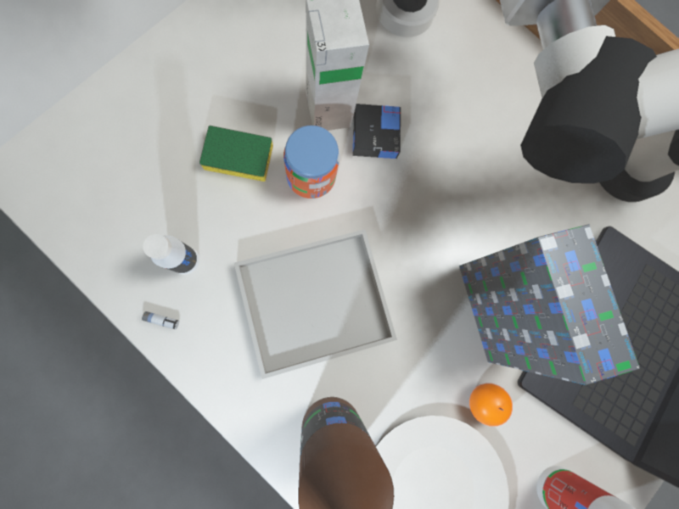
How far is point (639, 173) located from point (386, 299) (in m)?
0.451

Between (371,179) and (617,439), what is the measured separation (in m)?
0.549

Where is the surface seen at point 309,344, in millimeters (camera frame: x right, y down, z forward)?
(-45, 136, 608)

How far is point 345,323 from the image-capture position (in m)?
0.617

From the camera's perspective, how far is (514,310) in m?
0.509

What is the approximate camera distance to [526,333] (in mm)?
494

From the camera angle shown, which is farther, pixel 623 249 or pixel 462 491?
pixel 623 249

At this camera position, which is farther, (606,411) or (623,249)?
(623,249)

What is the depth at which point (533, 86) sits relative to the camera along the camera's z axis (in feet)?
2.335

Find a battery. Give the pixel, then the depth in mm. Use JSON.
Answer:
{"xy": [160, 320], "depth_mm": 586}

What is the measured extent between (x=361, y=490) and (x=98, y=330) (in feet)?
3.579

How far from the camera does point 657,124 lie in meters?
0.370

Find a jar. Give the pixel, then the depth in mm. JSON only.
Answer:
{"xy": [311, 161], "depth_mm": 551}

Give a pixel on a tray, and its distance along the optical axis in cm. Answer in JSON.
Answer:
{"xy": [314, 303], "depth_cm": 61.8}

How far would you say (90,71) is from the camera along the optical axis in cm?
64.5

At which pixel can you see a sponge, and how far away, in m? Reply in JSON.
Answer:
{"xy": [236, 153], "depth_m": 0.621}

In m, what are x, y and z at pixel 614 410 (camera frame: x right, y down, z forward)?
(0.421, 0.238, 0.618)

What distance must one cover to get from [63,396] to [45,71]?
36.04 inches

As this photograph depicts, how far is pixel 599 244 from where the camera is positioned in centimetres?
66.1

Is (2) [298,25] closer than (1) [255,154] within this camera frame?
No

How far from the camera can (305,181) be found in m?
0.566
